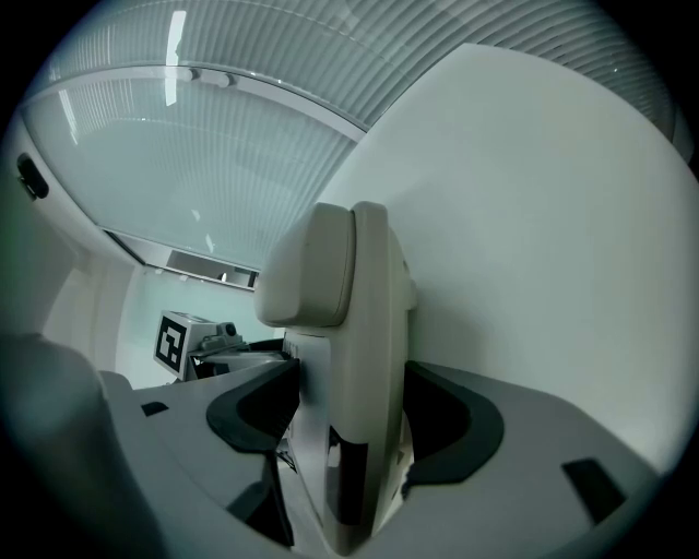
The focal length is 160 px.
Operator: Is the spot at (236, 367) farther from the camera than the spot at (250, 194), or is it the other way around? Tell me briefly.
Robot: Farther: the spot at (250, 194)
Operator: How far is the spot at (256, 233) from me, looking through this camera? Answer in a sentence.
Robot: The spot at (256, 233) sits about 71.6 cm away.
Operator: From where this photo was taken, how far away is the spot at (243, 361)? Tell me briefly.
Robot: 14.5 cm from the camera.
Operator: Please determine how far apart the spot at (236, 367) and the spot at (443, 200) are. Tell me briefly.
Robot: roughly 25.6 cm
